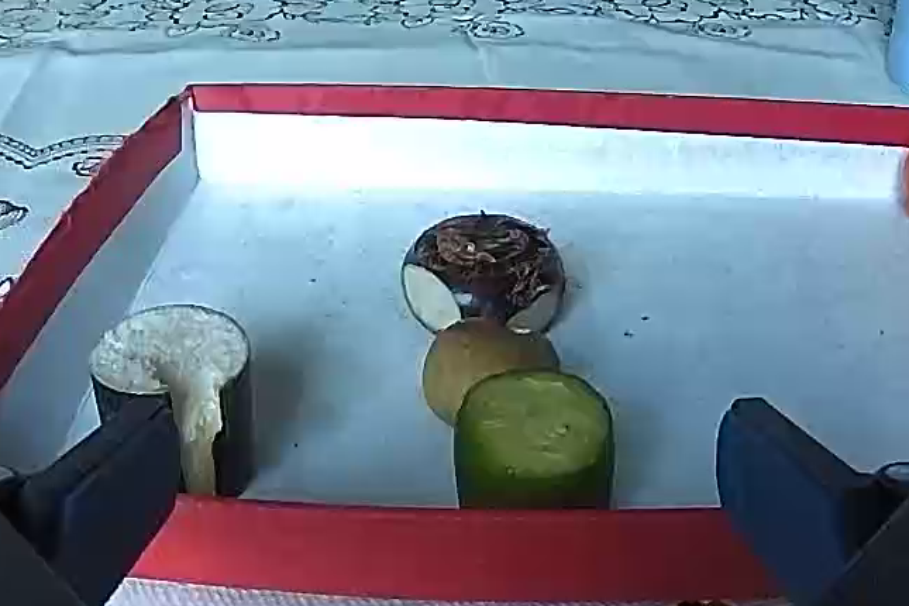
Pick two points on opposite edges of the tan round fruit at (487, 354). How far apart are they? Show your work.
Actual span ≈ 2.7 cm
Edge pixels: (423, 388), (527, 334)
Span in pixels = √((527 - 423)² + (388 - 334)²) = 117 px
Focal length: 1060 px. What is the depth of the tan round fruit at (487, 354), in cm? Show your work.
Depth = focal length · actual span / span in pixels = 1060 · 2.7 / 117 = 24.5 cm
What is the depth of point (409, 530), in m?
0.180
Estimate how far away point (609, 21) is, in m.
0.537
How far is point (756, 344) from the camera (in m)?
0.277
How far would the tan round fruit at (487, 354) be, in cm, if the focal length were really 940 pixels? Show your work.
Depth = focal length · actual span / span in pixels = 940 · 2.7 / 117 = 21.7 cm
